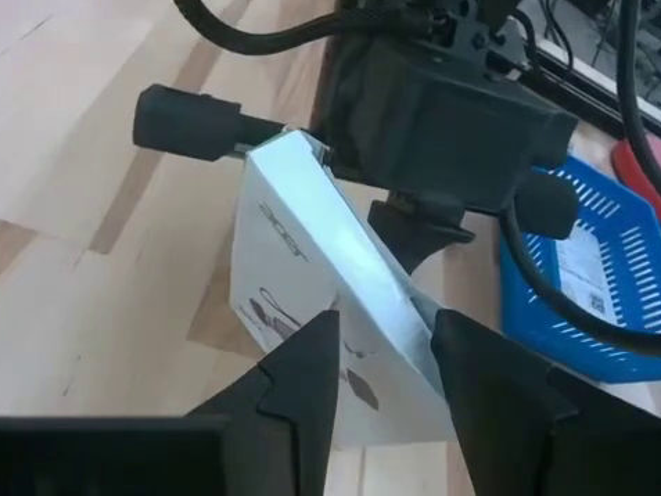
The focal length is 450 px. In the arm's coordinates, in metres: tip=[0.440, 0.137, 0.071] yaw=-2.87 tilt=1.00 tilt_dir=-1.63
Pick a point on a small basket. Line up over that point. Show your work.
Small basket: pixel (639, 302)
Spot straight below the gripper: (271, 405)
Offset right in the image ~ 0.236 m
Offset up in the image ~ 0.085 m
Image right, in the arm's axes = (cos(yaw), sin(yaw)) = (cos(-2.87), sin(-2.87)) = (-0.963, -0.268)
Image up, in the arm's axes = (-sin(yaw), cos(yaw)) = (0.268, -0.963)
Move = offset right * image right + offset up * image up = 0.236 * (-0.963, -0.268) + 0.085 * (0.268, -0.963) = (-0.204, -0.145) m
Goal = tip + move = (0.440, 0.137) + (-0.204, -0.145) = (0.236, -0.008) m
Distance to move = sqrt((-0.204)**2 + (-0.145)**2) = 0.250 m
Lined up before moving (within 0.02 m)? 0.250 >= 0.02, so no
